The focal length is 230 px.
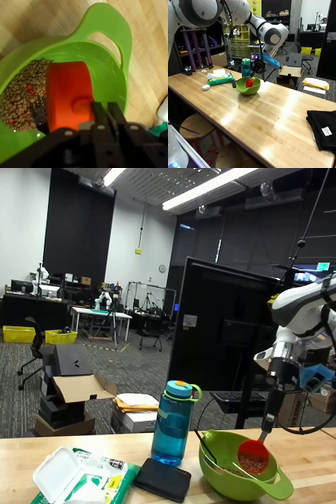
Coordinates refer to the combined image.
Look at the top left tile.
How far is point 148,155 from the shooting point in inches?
3.90

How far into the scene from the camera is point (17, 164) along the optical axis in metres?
0.093

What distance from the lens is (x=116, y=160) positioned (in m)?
0.094

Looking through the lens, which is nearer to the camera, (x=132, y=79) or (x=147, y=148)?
(x=147, y=148)

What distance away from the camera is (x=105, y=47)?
253mm

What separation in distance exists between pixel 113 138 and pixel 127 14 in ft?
0.984

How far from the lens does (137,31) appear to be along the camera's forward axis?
409 millimetres

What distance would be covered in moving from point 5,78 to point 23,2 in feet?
0.384

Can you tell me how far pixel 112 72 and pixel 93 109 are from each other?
0.455ft

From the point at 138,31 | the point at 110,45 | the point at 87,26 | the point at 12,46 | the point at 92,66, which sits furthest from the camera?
the point at 138,31

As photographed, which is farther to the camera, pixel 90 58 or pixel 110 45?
pixel 110 45

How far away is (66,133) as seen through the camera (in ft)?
0.384

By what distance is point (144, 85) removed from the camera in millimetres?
480

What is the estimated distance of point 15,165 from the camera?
3.59 inches

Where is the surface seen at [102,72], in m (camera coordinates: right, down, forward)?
(0.023, -0.014, 0.302)

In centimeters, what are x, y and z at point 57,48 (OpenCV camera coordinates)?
(-3.2, -4.2, 27.9)

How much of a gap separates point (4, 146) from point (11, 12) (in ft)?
0.521
